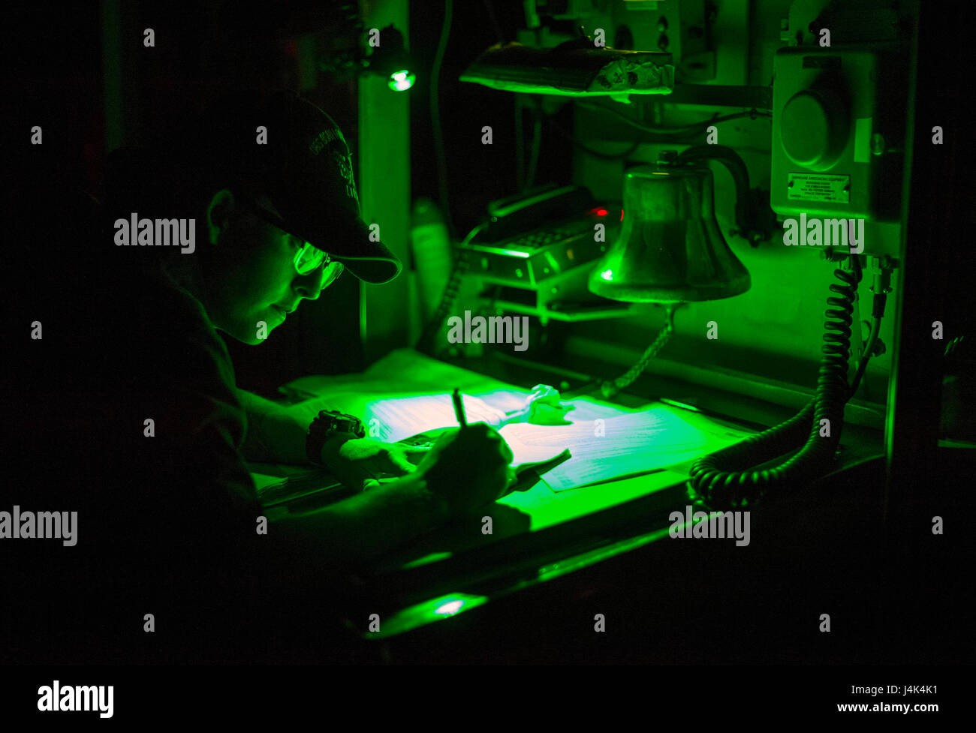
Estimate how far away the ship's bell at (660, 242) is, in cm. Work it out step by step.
Edges: (588, 279), (750, 279)
Actual size ≈ 25.1 cm
Size in the image = 750 - 588 = 162 px
Focal length ≈ 1010 px
Distance from the camera = focal length × actual size / size in the image = 1010 × 25.1 / 162 = 156.5 cm
